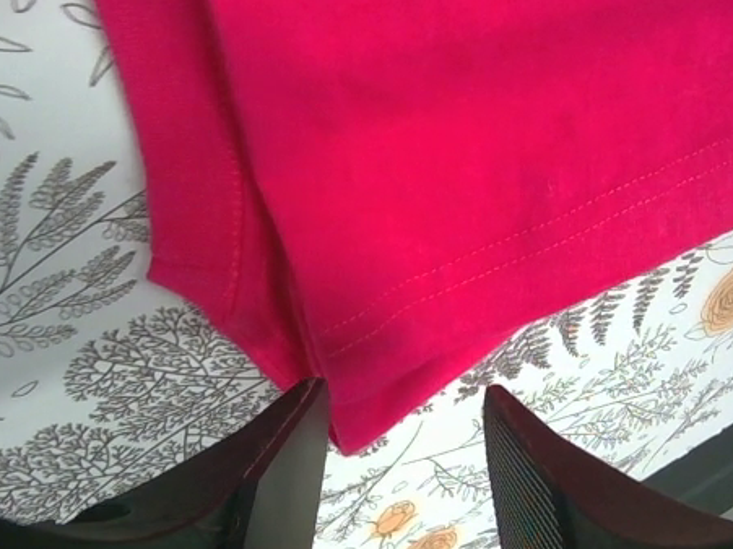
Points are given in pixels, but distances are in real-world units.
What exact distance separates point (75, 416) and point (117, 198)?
6.2 cm

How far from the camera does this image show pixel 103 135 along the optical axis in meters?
0.13

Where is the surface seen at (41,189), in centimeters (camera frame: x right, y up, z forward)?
(-6.5, 1.7, 13.2)

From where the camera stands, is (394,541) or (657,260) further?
(394,541)

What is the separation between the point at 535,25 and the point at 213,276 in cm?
9.0

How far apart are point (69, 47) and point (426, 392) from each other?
120 mm

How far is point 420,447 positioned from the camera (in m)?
0.23

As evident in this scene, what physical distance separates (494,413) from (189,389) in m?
0.09

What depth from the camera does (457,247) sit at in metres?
0.16

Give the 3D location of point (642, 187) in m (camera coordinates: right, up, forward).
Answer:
(0.075, 0.024, 0.170)

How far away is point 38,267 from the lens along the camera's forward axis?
0.14 metres

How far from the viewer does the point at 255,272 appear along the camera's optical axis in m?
0.15

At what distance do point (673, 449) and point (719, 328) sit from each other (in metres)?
0.09

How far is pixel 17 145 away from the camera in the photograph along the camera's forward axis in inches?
4.98

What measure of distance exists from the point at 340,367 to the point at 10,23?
0.317 ft

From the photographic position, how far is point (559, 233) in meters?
0.17

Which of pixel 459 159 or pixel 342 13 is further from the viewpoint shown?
pixel 459 159

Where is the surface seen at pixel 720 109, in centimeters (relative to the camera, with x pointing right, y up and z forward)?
(9.6, 4.5, 17.0)

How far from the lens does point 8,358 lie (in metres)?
0.15

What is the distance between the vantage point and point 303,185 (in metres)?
0.14

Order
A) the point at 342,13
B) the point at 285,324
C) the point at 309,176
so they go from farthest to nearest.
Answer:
the point at 285,324 > the point at 309,176 > the point at 342,13

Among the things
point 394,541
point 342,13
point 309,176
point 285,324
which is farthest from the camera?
point 394,541

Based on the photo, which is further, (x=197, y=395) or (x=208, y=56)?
(x=197, y=395)
